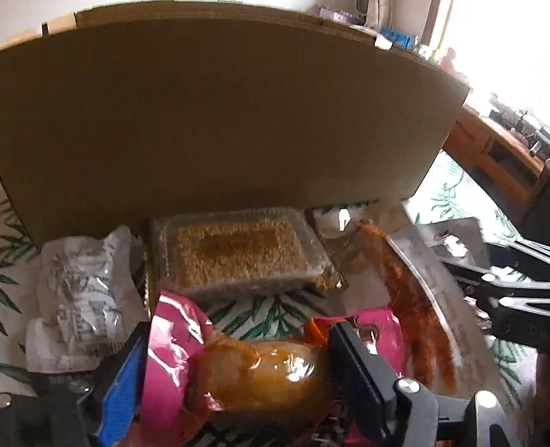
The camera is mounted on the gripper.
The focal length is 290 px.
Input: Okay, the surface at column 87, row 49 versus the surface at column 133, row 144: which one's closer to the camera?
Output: Checking the surface at column 87, row 49 against the surface at column 133, row 144, the one with less depth is the surface at column 87, row 49.
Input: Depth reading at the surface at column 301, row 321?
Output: In camera coordinates, the surface at column 301, row 321 has a depth of 5.7 inches.
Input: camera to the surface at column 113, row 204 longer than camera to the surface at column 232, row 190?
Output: no
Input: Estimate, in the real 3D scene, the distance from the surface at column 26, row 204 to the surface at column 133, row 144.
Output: The segment joining the surface at column 26, row 204 and the surface at column 133, row 144 has a length of 2.7 inches.
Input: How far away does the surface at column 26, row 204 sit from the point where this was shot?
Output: The z-distance from the camera to the surface at column 26, row 204 is 4.3 inches.
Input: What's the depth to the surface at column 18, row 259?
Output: Relative to the camera, the surface at column 18, row 259 sits at a depth of 5.0 inches.
